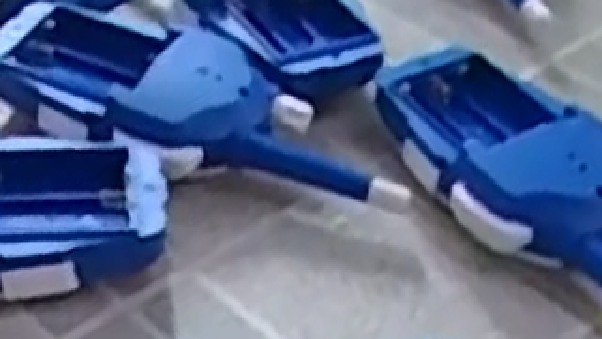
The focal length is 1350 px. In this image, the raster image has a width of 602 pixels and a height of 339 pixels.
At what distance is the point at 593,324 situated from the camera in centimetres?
44.2

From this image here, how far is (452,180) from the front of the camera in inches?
18.07

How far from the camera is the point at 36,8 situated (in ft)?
1.635

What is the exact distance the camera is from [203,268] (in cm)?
45.0

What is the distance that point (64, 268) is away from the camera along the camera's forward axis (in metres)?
0.423

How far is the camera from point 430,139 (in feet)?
1.539

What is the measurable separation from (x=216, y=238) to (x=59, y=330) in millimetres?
67

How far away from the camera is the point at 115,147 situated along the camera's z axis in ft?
1.510

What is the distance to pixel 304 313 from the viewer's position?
43.9cm

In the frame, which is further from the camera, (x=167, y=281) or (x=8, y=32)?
(x=8, y=32)

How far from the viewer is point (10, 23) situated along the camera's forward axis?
491mm

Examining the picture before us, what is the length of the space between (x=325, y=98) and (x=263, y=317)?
100mm

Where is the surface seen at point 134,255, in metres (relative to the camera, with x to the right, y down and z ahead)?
(-0.053, 0.027, 0.429)

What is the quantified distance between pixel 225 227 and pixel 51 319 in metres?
0.073

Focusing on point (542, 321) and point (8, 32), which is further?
point (8, 32)

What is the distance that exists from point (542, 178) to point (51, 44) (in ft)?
0.610

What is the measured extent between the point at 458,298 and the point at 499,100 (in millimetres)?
88

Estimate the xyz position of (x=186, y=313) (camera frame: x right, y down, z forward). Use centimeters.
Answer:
(-3.7, 4.6, 43.5)

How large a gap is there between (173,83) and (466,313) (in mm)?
127

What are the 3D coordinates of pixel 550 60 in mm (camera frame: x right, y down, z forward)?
(101, -44, 547)
